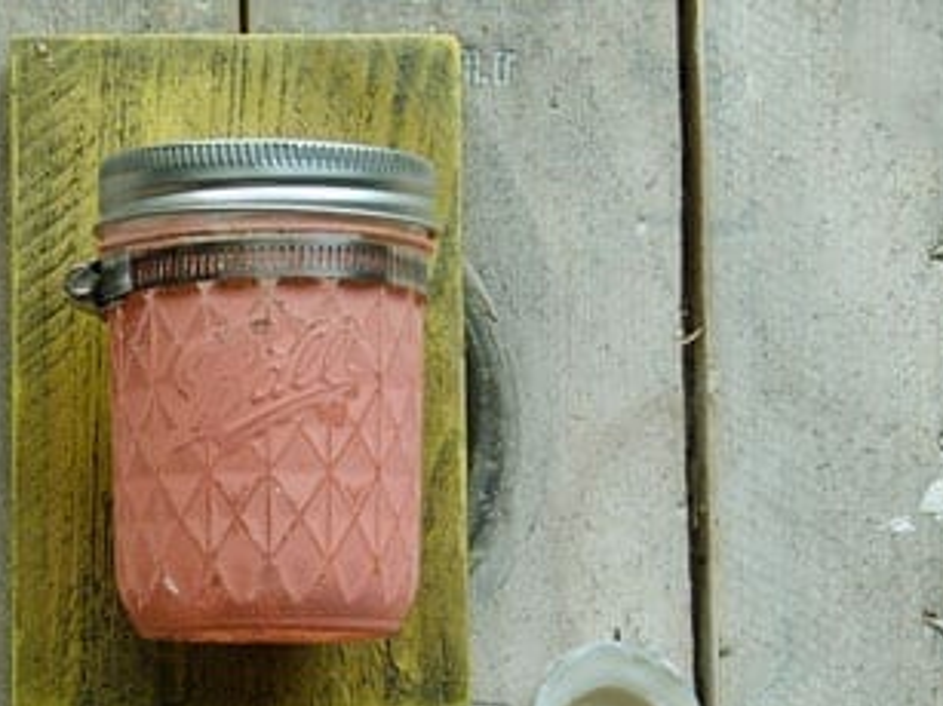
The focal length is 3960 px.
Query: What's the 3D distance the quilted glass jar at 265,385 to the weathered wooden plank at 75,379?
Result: Approximately 0.068 metres.
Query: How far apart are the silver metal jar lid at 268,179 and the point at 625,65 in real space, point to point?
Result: Somewhere around 0.117 metres.
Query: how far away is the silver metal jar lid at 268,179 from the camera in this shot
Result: Looks like 0.813 metres.
